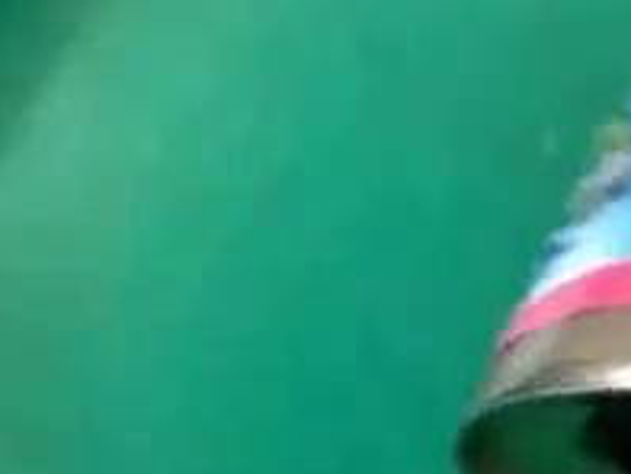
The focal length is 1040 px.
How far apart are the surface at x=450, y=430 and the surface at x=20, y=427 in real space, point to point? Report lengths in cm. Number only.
6.8
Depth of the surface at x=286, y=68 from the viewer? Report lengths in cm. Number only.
18.9
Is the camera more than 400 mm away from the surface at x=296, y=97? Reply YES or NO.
NO
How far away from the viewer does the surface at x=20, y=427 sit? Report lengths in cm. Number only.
17.0
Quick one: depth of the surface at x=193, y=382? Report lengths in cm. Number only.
16.6
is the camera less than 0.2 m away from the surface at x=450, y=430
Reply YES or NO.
YES
